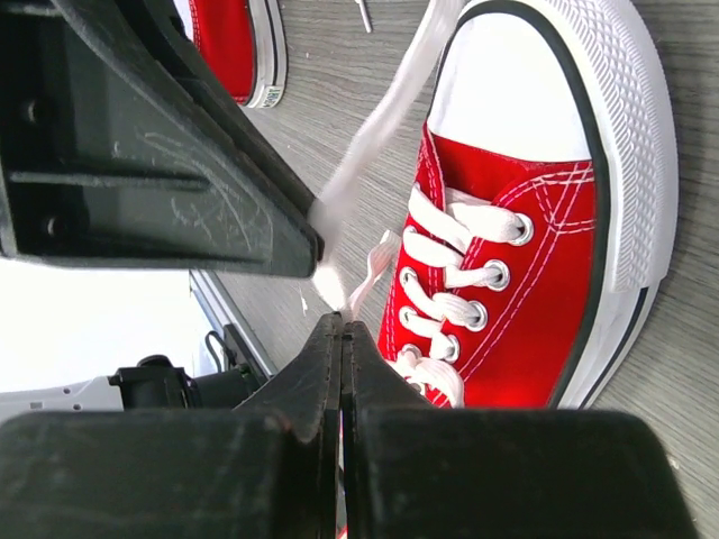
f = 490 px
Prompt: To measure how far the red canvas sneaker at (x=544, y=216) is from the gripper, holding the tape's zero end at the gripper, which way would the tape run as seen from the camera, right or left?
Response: right

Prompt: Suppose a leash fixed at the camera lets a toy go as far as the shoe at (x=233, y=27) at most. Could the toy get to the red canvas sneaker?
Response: yes

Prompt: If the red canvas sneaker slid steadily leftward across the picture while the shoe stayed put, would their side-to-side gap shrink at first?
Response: yes

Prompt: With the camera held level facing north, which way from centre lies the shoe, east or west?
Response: west

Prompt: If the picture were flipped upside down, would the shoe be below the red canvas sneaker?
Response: yes

